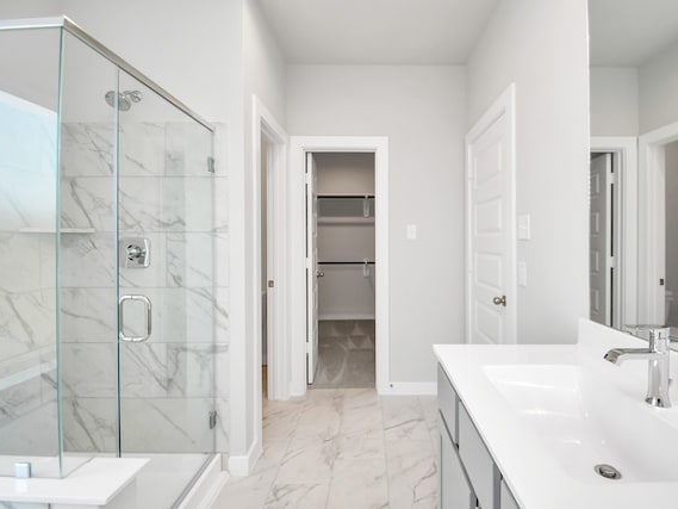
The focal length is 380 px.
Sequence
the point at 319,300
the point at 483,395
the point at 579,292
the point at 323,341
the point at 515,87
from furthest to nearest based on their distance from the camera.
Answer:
the point at 319,300 > the point at 323,341 > the point at 515,87 > the point at 579,292 > the point at 483,395

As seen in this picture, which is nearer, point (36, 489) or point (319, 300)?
point (36, 489)

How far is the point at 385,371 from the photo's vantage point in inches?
121

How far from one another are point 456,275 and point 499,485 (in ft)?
7.88

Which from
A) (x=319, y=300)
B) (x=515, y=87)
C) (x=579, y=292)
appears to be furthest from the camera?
(x=319, y=300)

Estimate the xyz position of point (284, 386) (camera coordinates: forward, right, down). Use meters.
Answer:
(3.00, -0.43, 1.04)

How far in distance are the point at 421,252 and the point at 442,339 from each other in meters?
0.73

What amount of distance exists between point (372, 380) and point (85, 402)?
2.35 meters

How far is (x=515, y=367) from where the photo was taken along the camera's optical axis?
1186 millimetres

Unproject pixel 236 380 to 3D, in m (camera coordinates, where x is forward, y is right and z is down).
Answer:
(2.07, -0.55, 0.68)

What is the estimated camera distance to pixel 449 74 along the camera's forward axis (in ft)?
9.86

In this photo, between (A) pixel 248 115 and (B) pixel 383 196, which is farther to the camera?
(B) pixel 383 196

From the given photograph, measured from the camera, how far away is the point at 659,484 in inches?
22.8

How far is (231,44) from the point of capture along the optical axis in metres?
2.04

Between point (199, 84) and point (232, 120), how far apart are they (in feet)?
0.89

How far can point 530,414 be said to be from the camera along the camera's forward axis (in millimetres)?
1084

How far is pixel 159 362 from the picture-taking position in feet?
6.05

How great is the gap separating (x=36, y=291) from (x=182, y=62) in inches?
52.9

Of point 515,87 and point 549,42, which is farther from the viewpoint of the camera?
point 515,87

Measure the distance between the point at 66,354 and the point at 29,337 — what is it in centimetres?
36

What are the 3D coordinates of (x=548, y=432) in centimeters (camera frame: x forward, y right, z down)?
(102, 58, 49)

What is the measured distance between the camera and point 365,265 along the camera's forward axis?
590 centimetres

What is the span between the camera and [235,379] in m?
2.07
